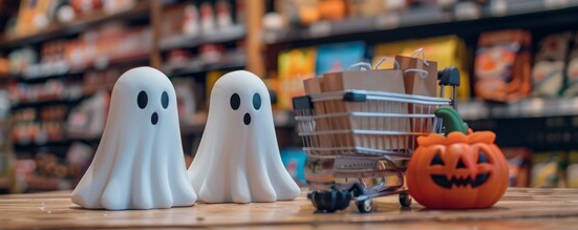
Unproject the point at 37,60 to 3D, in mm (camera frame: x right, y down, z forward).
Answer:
(-2000, -433, 5211)

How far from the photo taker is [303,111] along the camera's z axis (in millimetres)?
1030

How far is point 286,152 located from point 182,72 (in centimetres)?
106

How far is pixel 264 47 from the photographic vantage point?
3.34 metres

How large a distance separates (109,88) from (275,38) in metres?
1.75

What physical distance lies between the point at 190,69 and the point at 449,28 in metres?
1.48

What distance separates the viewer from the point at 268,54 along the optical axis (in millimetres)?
3431

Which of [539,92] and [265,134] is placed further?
[539,92]

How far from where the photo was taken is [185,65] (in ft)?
12.0

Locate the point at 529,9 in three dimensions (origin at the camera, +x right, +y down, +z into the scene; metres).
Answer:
(0.88, -0.38, 2.42)

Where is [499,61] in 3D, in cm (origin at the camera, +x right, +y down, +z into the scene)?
(80, -20, 252)

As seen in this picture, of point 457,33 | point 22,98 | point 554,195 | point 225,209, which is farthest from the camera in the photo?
point 22,98

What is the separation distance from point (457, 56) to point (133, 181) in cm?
196

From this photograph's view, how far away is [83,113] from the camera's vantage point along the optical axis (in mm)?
4527

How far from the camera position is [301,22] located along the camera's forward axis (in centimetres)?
303

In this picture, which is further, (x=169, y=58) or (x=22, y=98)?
(x=22, y=98)

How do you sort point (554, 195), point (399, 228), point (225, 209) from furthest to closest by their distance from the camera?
point (554, 195) → point (225, 209) → point (399, 228)

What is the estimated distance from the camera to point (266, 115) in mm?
1115

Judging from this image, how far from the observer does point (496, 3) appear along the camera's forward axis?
2465 mm

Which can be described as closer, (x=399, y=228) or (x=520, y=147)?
(x=399, y=228)

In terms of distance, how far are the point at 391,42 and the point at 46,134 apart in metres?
2.97

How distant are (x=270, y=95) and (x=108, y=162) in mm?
318

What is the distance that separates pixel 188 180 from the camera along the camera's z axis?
3.43 feet
